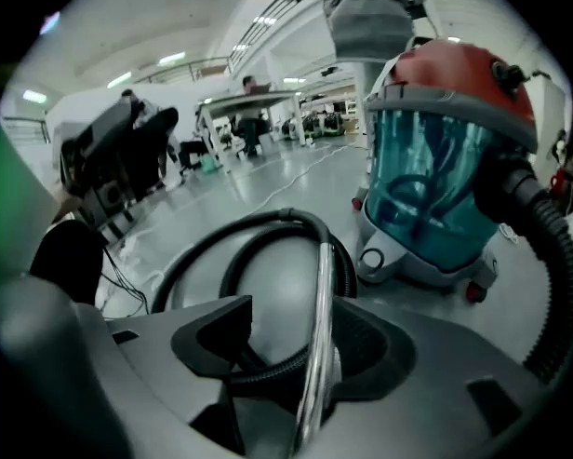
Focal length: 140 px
range to the point at (308, 303)	28.0 cm.
the point at (269, 237) depth from viewpoint	43.4 cm.
depth to the point at (311, 253)	37.5 cm.
distance from camera to the point at (208, 249)	47.3 cm.
depth of the point at (264, 344)	22.9 cm.
camera distance difference the point at (217, 150) vs the point at (352, 195)	72.2 cm.
estimated 3D distance, the point at (208, 249) to the point at (311, 253)	36.3 cm.
